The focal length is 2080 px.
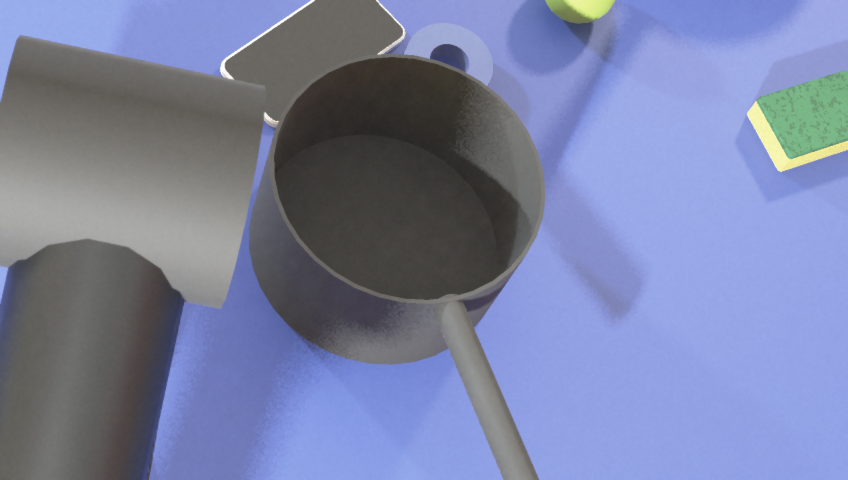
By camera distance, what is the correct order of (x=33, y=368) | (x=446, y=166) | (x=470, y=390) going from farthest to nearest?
(x=446, y=166) > (x=470, y=390) > (x=33, y=368)

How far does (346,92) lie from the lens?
5.039 ft

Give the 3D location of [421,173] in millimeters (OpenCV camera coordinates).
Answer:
(-2, -51, 1600)

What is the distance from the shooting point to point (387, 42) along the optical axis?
1.641 meters

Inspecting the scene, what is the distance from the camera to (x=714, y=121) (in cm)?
169.0

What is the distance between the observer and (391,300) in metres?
1.421

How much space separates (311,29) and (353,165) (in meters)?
0.121

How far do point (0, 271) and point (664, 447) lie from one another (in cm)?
50.4

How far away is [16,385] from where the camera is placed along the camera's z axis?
84.9 centimetres

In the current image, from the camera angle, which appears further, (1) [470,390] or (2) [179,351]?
(2) [179,351]

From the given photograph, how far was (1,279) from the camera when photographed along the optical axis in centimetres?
148.6

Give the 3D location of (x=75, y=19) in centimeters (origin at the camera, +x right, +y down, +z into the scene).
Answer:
(-26.8, -16.9, 159.5)

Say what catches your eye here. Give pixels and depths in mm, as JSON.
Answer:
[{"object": "pot", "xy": [400, 221], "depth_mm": 1577}]

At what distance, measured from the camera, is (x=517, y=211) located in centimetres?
154.0

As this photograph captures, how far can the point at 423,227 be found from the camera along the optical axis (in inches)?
62.18

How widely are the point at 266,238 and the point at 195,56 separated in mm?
199

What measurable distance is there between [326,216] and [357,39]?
159 mm

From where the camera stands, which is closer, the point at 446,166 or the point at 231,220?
the point at 231,220
